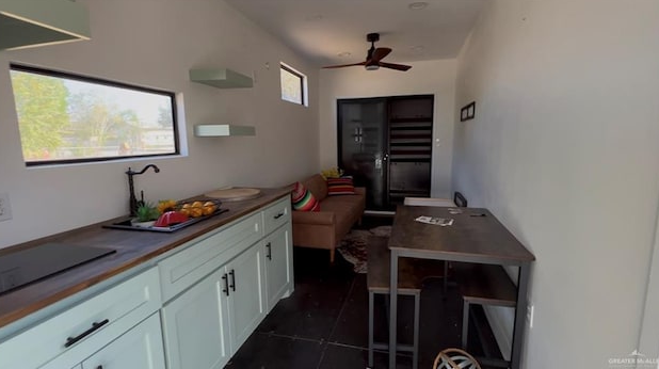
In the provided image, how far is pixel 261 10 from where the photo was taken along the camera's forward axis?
10.2 ft

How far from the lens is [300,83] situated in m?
5.20

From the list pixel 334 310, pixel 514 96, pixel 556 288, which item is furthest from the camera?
pixel 334 310

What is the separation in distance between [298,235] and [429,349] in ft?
6.16

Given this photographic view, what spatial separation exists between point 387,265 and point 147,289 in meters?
1.40

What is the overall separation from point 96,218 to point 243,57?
83.9 inches

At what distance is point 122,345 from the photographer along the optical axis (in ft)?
3.98

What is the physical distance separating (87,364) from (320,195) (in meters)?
3.92

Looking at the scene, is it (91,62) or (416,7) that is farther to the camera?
(416,7)

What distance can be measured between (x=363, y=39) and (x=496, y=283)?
3.30 meters

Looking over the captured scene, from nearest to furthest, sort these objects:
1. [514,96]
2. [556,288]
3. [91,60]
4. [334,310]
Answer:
[556,288] → [91,60] → [514,96] → [334,310]

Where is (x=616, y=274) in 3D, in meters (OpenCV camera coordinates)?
(0.86, 0.27, 0.97)

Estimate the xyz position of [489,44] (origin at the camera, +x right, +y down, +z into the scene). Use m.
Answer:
(1.41, -1.23, 2.82)

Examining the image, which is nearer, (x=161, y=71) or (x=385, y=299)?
(x=161, y=71)

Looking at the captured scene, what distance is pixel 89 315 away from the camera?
1.08 m

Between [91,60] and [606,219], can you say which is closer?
[606,219]

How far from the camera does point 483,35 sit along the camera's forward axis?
3110mm

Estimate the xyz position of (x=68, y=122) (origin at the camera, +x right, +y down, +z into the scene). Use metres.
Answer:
(-1.37, -0.33, 1.69)

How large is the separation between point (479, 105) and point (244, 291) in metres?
2.78

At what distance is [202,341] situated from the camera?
5.57 feet

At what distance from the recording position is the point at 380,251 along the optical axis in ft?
7.69

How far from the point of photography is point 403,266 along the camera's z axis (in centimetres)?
215

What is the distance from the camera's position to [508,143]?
85.1 inches
